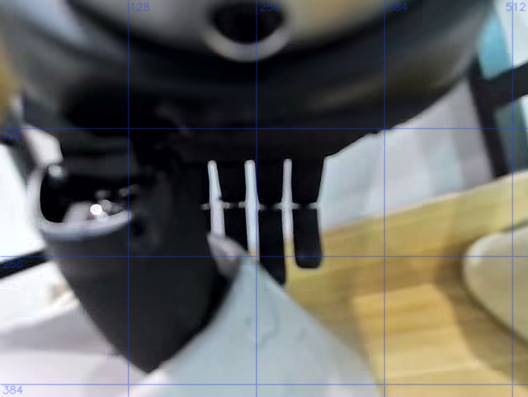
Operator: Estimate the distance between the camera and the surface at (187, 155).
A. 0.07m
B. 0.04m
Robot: A. 0.07m
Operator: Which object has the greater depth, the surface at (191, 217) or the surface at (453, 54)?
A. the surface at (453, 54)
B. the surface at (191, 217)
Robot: B. the surface at (191, 217)
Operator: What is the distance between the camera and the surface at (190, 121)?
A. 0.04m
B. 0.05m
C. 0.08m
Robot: B. 0.05m
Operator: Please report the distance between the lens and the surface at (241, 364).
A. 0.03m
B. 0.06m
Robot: B. 0.06m
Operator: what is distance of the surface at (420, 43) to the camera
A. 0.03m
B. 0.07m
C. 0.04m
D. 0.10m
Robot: C. 0.04m
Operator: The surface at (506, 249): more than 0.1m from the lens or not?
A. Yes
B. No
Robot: A. Yes
